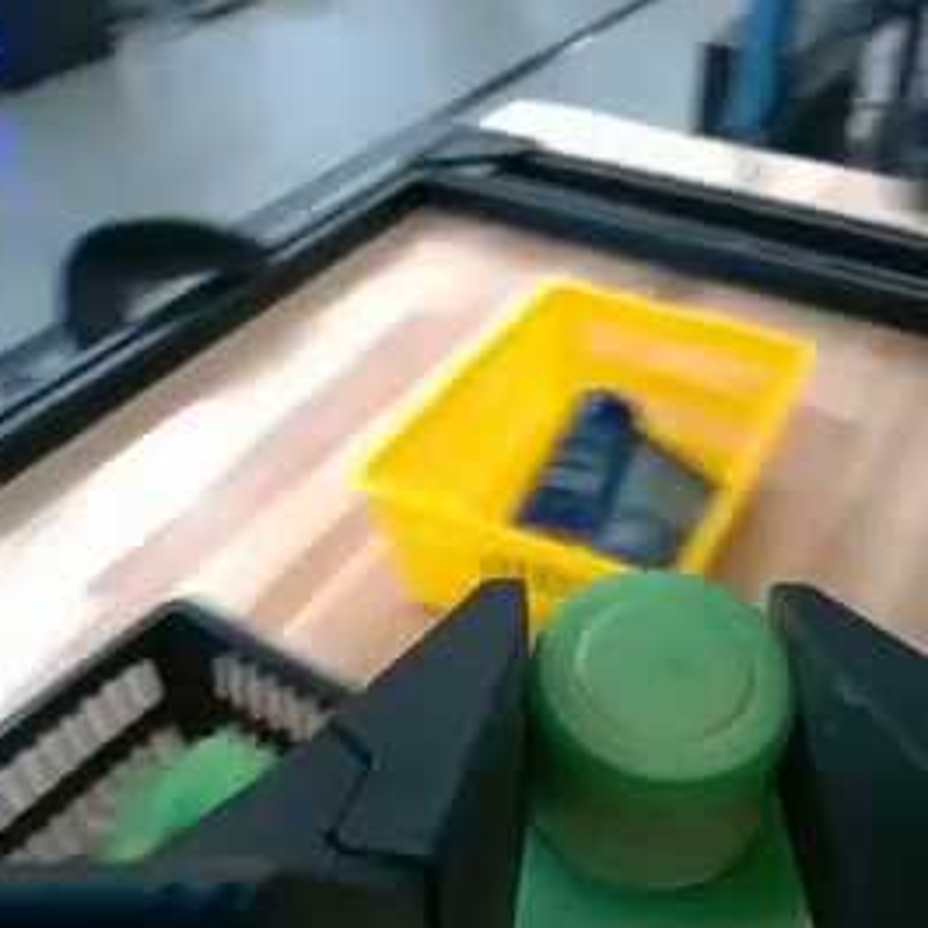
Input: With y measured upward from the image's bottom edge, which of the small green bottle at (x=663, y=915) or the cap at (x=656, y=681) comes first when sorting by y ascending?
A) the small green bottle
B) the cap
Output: A
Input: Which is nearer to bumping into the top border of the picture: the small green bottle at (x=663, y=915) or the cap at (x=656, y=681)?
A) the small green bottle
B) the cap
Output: B
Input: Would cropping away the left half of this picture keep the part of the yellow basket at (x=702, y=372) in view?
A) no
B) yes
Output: B
